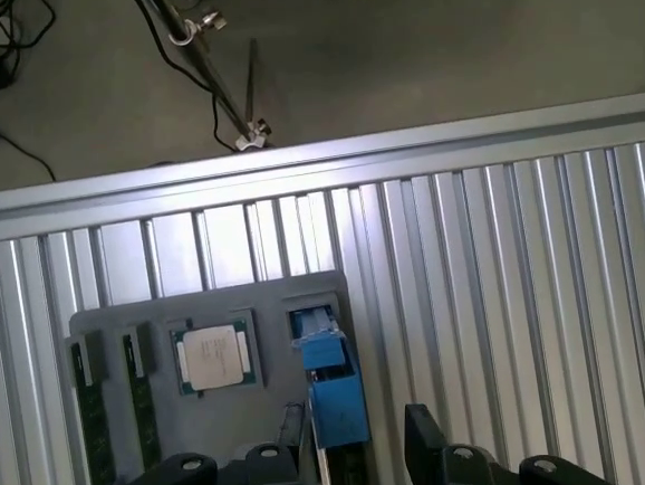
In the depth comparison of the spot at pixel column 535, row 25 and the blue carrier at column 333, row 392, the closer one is the blue carrier at column 333, row 392.
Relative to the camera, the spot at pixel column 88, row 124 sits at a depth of 1.20 m.
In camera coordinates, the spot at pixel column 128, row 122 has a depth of 1.21 m.
